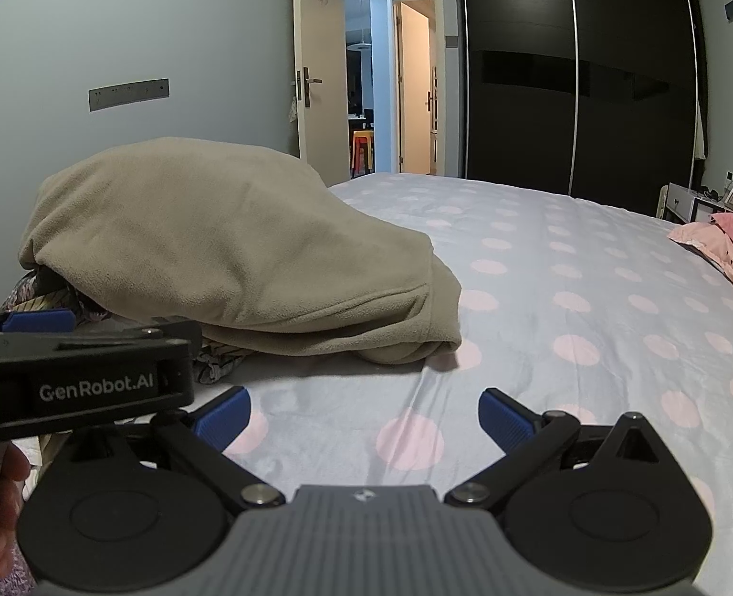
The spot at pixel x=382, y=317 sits 37 cm from the camera.
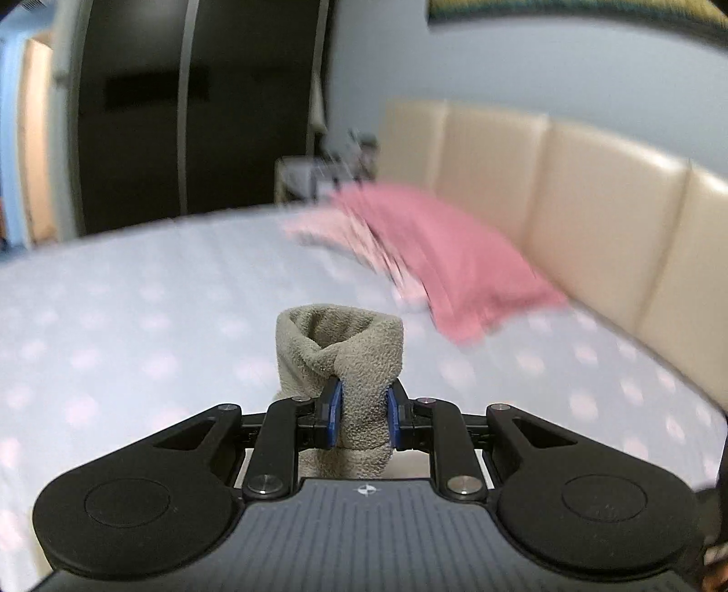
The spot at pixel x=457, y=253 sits 77 cm from the camera.
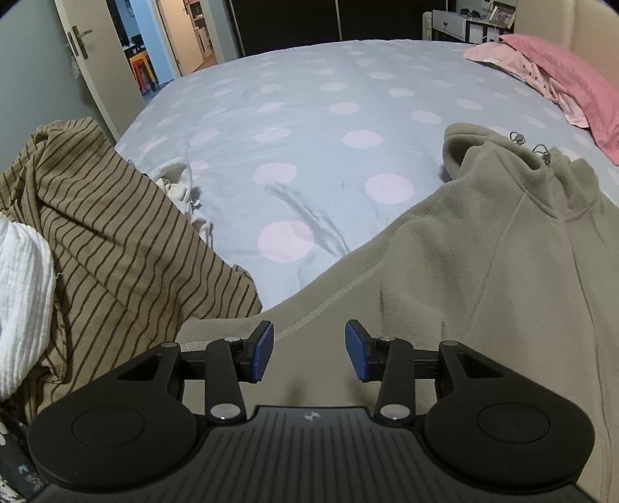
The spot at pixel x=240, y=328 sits 25 cm from the camera.
